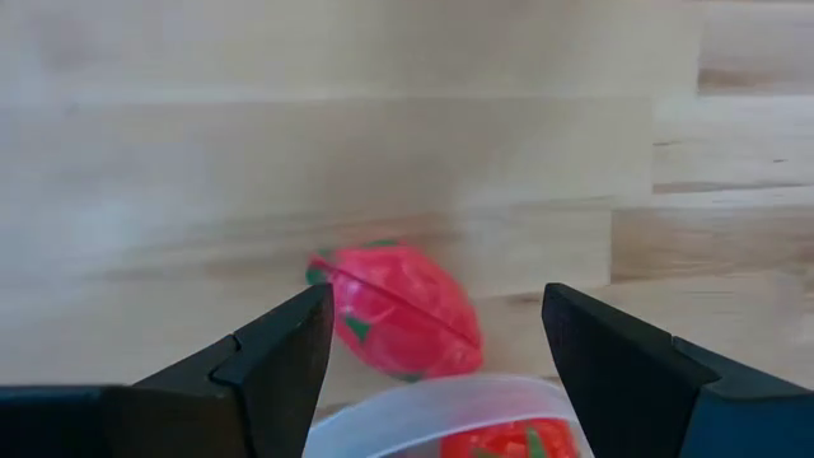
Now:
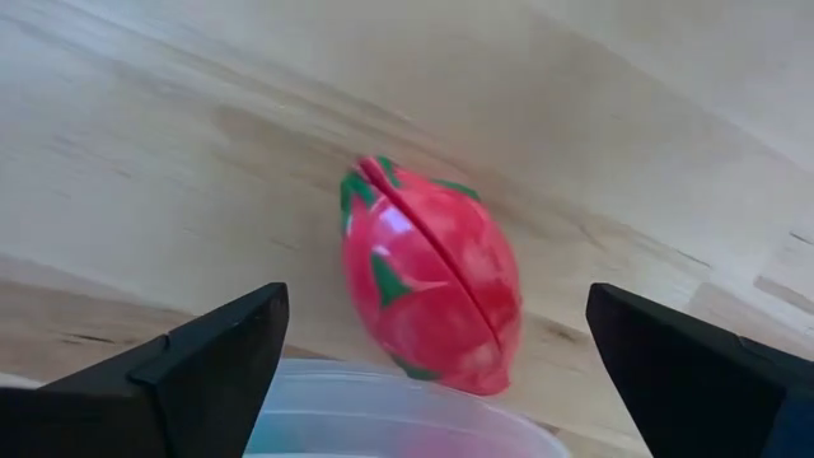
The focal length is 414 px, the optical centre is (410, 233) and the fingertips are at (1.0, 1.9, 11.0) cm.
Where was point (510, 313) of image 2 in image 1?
[460, 311]
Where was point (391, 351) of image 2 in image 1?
[384, 370]
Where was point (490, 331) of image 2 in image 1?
[449, 330]
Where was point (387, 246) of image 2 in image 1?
[350, 303]
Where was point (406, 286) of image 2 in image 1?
[371, 323]
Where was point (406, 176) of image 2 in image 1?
[342, 252]
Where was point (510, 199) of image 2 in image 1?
[431, 225]
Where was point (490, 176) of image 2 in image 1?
[408, 218]
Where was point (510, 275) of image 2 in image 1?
[445, 283]
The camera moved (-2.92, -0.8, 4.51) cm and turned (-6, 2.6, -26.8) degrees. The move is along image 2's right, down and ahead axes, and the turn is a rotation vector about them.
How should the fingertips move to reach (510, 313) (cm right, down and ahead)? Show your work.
Match in image 1: (460, 311)
Lens distortion: small
Without the rotation = (460, 311) rotated by (6, -2.6, 26.8) degrees = (411, 278)
Parallax in x = 411 - 510 = -99 px
Pixels from centre = 411 - 410 = 1 px
Depth = (focal length × move right - pixels from centre × move ahead) / parallax = (414 × (-2.92) - 1 × 4.51) / (-99) = (-1208.88 - 4.51) / (-99) = -1213.39 / (-99) = 12.3 cm
Right of the camera = (x - centre x) × depth / focal length = (510 - 410) × 12.3 / 414 = 3.0 cm
Down from the camera = (y - centre y) × depth / focal length = (313 - 233) × 12.3 / 414 = 2.4 cm
From the fingertips = (right, down, depth) - fingertips = (3.0, 2.4, 12.3) - (1.0, 1.9, 11.0) = (2.0, 0.5, 1.3) cm
Would closing now pinch that exact spot? maybe
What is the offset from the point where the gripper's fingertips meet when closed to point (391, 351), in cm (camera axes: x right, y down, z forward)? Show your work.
Match in image 1: (384, 370)
Lens distortion: small
Without the rotation = (384, 370) rotated by (6, -2.6, 26.8) degrees = (318, 296)
Parallax in x = 318 - 391 = -73 px
Pixels from centre = 318 - 410 = -92 px
Depth = (focal length × move right - pixels from centre × move ahead) / parallax = (414 × (-2.92) - (-92) × 4.51) / (-73) = (-1208.88 - (-414.92)) / (-73) = -793.96 / (-73) = 10.9 cm
Right of the camera = (x - centre x) × depth / focal length = (391 - 410) × 10.9 / 414 = -0.5 cm
Down from the camera = (y - centre y) × depth / focal length = (351 - 233) × 10.9 / 414 = 3.1 cm
From the fingertips = (right, down, depth) - fingertips = (-0.5, 3.1, 10.9) - (1.0, 1.9, 11.0) = (-1.5, 1.2, -0.1) cm
Would closing now pinch that exact spot? maybe
